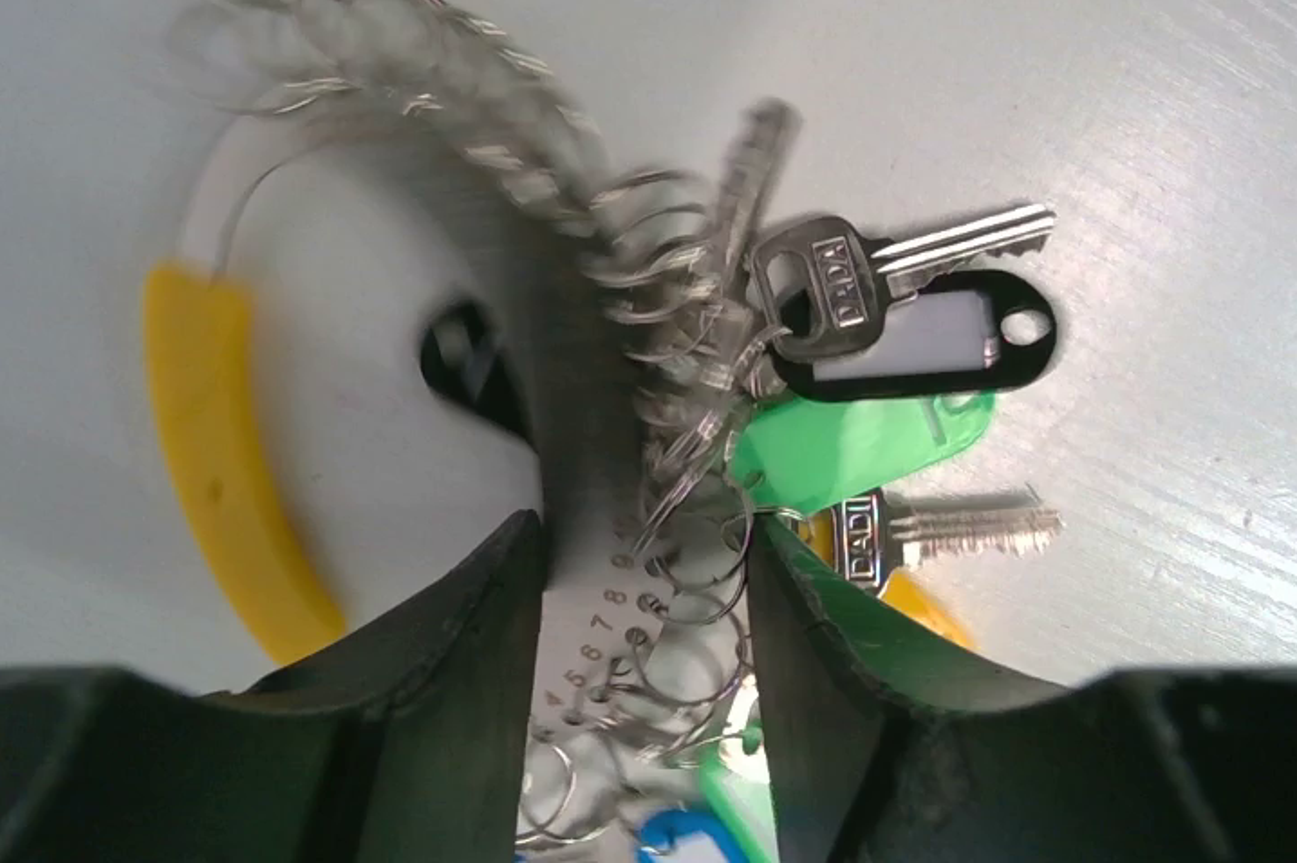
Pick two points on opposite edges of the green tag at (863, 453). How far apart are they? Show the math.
Physical size ~ 4.3 cm
Edge pixels: (733, 459), (963, 450)
Apparent size = sqrt((963 - 733)**2 + (459 - 450)**2) = 230 px
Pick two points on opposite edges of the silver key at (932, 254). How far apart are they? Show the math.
Physical size ~ 5.4 cm
Edge pixels: (766, 306), (1056, 217)
Apparent size = sqrt((1056 - 766)**2 + (306 - 217)**2) = 303 px
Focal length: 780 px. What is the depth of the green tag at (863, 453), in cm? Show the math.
Depth = focal length * physical size / apparent size = 780 * 4.3 / 230 = 14.6 cm
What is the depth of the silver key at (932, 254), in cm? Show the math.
Depth = focal length * physical size / apparent size = 780 * 5.4 / 303 = 13.9 cm
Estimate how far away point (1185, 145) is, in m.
0.133
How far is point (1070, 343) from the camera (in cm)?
14.3
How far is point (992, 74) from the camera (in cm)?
13.0
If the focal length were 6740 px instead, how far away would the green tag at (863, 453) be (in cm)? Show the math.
Depth = focal length * physical size / apparent size = 6740 * 4.3 / 230 = 126.0 cm
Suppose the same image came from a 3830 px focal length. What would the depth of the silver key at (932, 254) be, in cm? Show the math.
Depth = focal length * physical size / apparent size = 3830 * 5.4 / 303 = 68.3 cm
